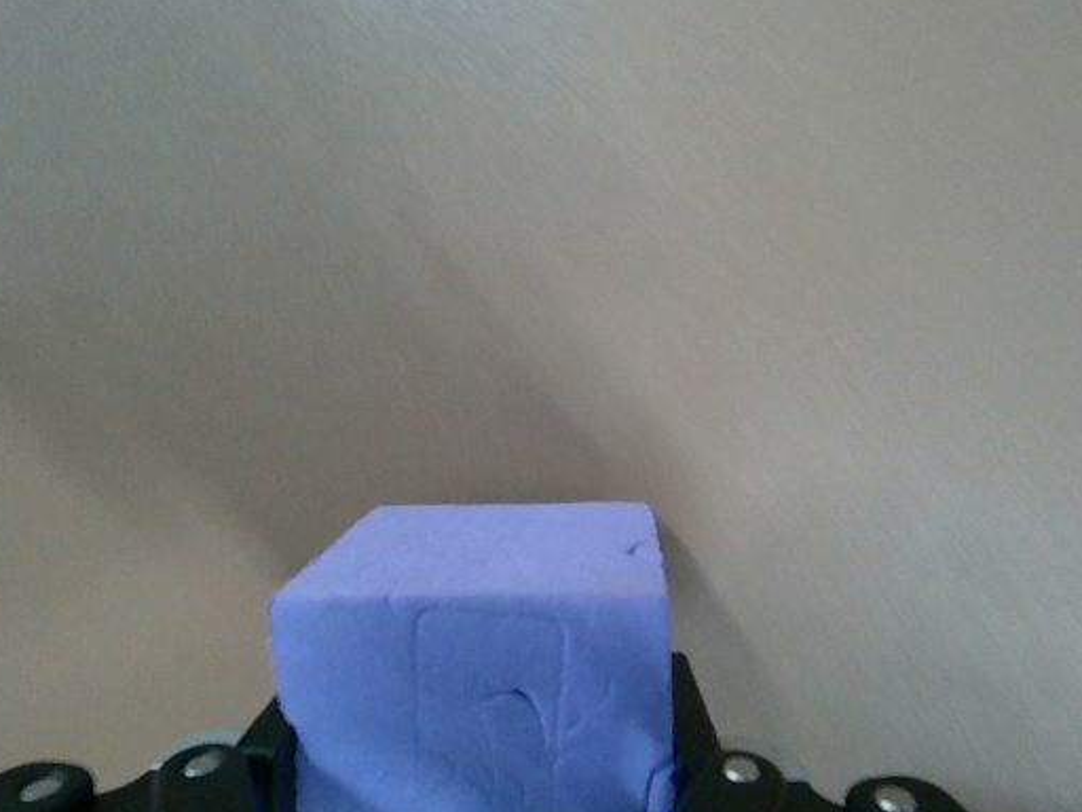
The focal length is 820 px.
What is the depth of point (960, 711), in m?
0.187
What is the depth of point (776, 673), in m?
0.191
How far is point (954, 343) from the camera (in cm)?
17.8
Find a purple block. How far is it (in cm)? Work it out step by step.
Location: (470, 654)
Endpoints: (284, 707), (669, 702)
Apparent size = √((669 − 284)² + (707 − 702)²) = 385 px
Actual size ≈ 5.7 cm
Depth = focal length × actual size / apparent size = 820 × 5.7 / 385 = 12.1 cm
